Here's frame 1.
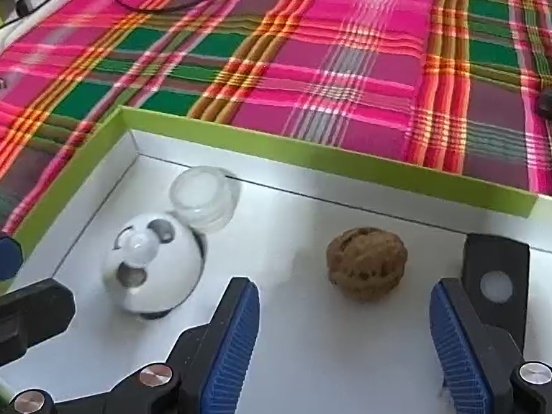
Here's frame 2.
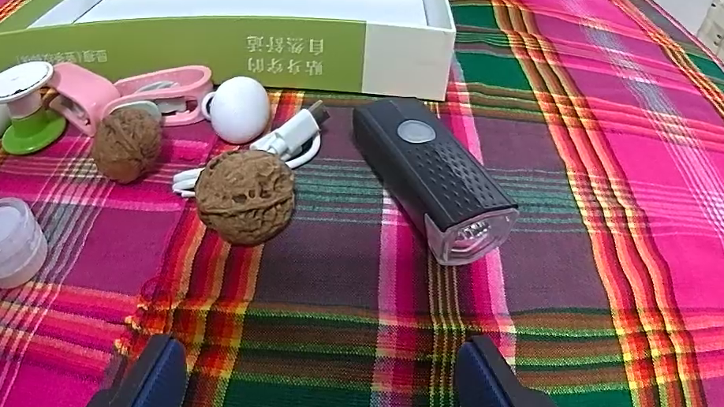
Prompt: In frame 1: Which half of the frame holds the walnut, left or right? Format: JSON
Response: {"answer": "right"}

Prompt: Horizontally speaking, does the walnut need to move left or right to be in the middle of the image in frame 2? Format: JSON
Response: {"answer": "right"}

